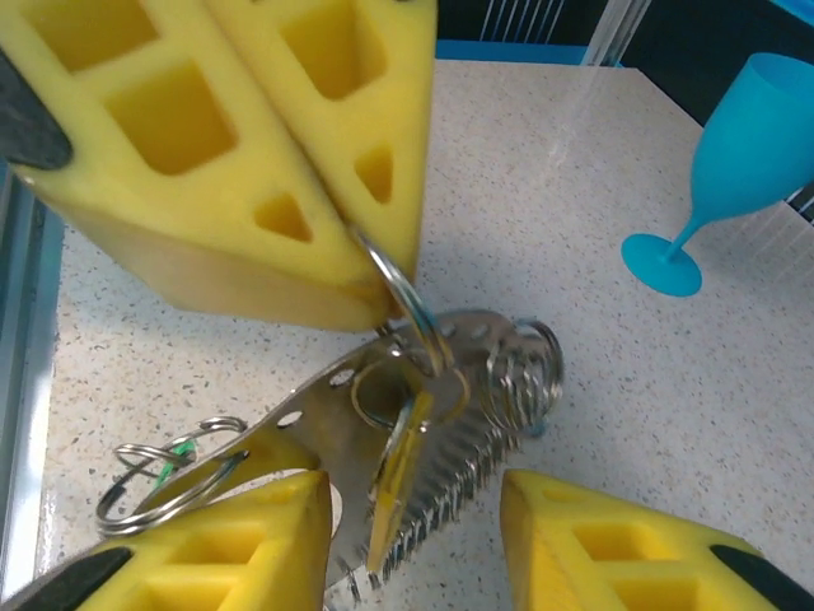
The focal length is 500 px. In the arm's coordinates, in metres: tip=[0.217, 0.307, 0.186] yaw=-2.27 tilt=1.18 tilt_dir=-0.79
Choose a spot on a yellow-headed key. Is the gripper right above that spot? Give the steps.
Yellow-headed key: at (405, 460)
Spot straight below the gripper: (416, 495)
Offset right in the picture ≈ -0.004 m
Offset up in the picture ≈ 0.002 m
Picture right, in the arm's axes = (cos(yaw), sin(yaw)) = (cos(-2.27), sin(-2.27)) = (-0.644, -0.765)
Picture up, in the arm's axes = (-sin(yaw), cos(yaw)) = (0.765, -0.644)
Move = offset right × picture right + offset up × picture up = -0.004 × (-0.644, -0.765) + 0.002 × (0.765, -0.644) = (0.004, 0.002) m
Target = tip + move = (0.217, 0.307) + (0.004, 0.002) = (0.221, 0.309) m
Distance to move = √(0.004² + 0.002²) = 0.004 m
Lined up (within 0.02 m)? 0.004 < 0.02, so yes
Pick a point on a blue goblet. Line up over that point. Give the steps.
Blue goblet: at (744, 140)
Spot straight below the gripper: (416, 495)
Offset right in the picture ≈ 0.225 m
Offset up in the picture ≈ 0.256 m
Picture right, in the arm's axes = (cos(yaw), sin(yaw)) = (cos(-2.27), sin(-2.27)) = (-0.644, -0.765)
Picture up, in the arm's axes = (-sin(yaw), cos(yaw)) = (0.765, -0.644)
Move = offset right × picture right + offset up × picture up = 0.225 × (-0.644, -0.765) + 0.256 × (0.765, -0.644) = (0.051, -0.337) m
Target = tip + move = (0.217, 0.307) + (0.051, -0.337) = (0.268, -0.030) m
Distance to move = √(0.051² + (-0.337)²) = 0.341 m
Lined up already (within 0.02 m)? 0.341 ≥ 0.02, so no
